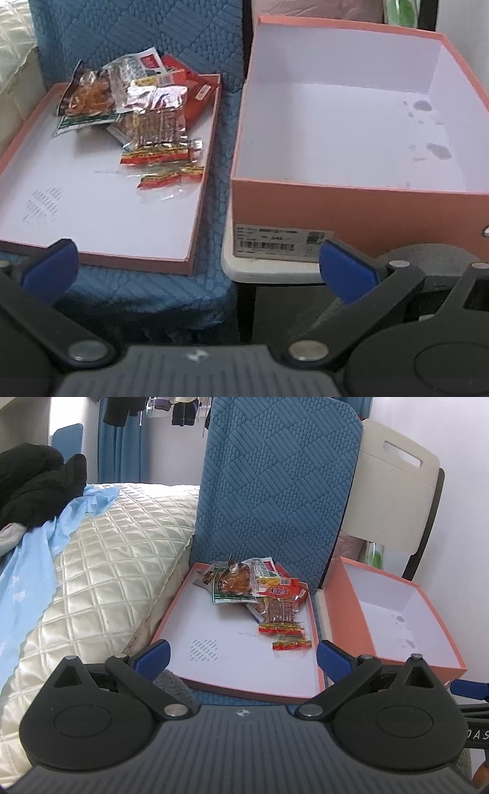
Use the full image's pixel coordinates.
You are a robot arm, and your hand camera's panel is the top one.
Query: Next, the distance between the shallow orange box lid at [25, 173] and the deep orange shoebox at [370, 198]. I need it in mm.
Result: Just about 419 mm.
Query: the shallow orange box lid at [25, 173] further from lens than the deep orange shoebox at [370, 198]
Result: yes
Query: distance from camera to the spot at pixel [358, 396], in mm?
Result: It's roughly 51 mm from the lens.
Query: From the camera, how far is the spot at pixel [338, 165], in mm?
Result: That's 459 mm.
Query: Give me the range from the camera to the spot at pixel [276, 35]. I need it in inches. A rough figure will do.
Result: Approximately 20 in.
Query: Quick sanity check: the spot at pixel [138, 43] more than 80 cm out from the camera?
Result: no
